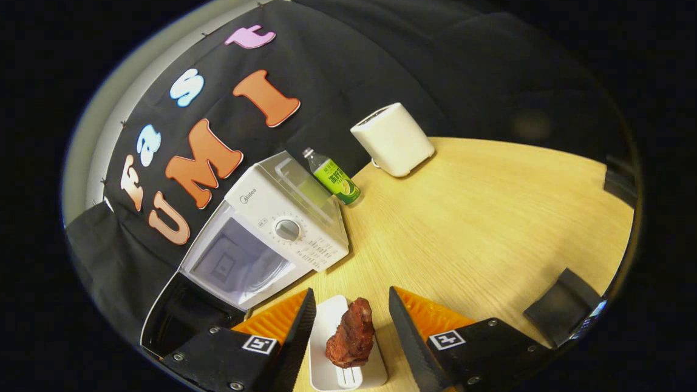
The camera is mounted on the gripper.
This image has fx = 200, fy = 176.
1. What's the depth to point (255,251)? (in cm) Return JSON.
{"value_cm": 41.8}
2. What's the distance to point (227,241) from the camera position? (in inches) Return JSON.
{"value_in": 14.6}
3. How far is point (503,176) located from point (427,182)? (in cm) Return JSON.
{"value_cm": 16.4}
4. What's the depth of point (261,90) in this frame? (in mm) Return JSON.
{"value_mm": 619}
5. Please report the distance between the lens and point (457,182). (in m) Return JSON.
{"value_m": 0.296}
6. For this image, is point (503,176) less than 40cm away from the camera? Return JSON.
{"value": true}
